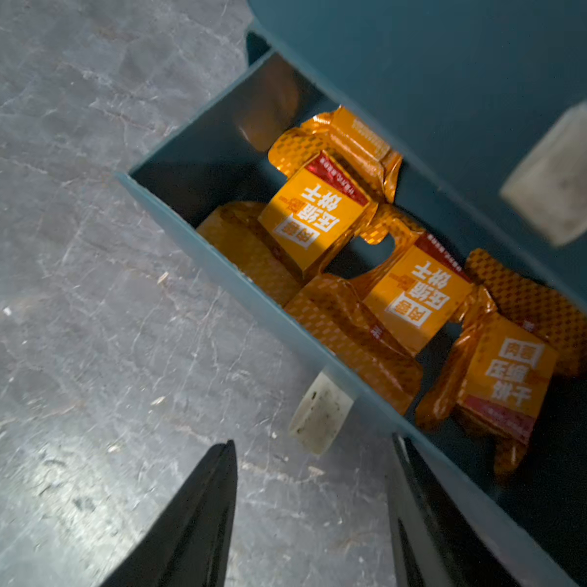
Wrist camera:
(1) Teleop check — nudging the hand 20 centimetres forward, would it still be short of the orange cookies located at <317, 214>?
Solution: Nope
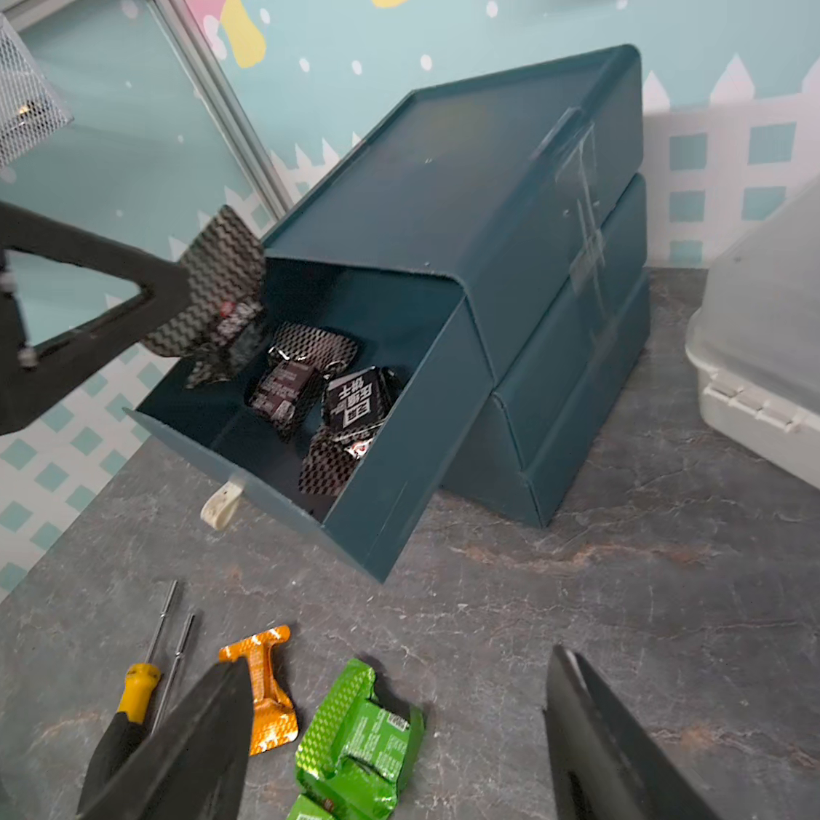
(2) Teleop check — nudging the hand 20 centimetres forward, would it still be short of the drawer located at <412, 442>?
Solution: Nope
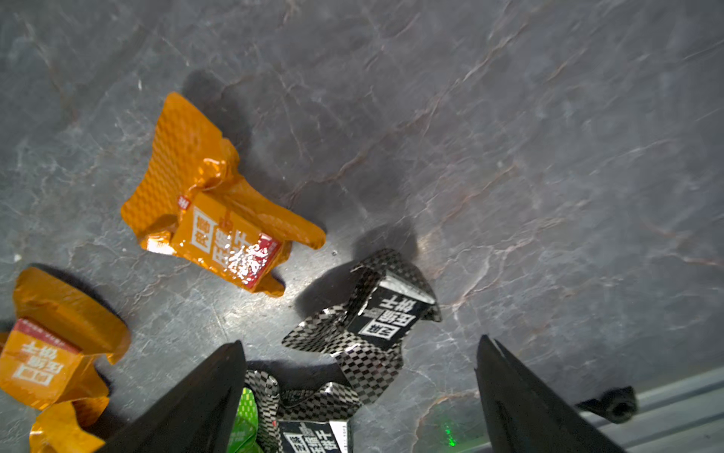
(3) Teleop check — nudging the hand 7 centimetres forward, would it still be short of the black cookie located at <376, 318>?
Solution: Nope
